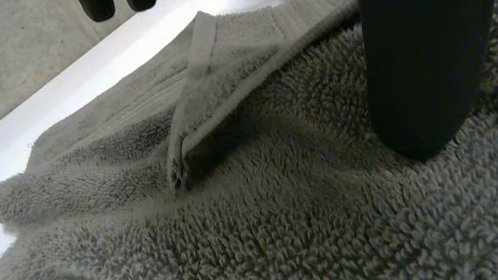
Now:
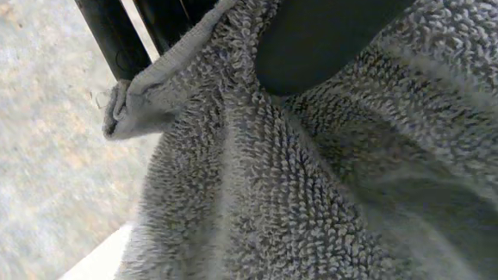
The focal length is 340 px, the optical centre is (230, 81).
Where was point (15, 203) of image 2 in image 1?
out of view
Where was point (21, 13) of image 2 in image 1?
out of view
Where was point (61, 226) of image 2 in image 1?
out of view
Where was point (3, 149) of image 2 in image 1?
out of view
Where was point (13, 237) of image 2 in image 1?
out of view
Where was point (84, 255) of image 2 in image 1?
out of view
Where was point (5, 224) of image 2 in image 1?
out of view
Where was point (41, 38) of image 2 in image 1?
out of view
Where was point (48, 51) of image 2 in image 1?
out of view
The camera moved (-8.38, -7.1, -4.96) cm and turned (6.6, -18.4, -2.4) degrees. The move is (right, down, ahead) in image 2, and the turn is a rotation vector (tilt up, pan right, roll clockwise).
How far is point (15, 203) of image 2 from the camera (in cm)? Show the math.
Same point in image 1: out of view, so can't triangulate
Estimated depth ≈ 54.1 cm
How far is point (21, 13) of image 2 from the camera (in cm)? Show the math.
Same point in image 1: out of view, so can't triangulate
Estimated depth ≈ 54.0 cm
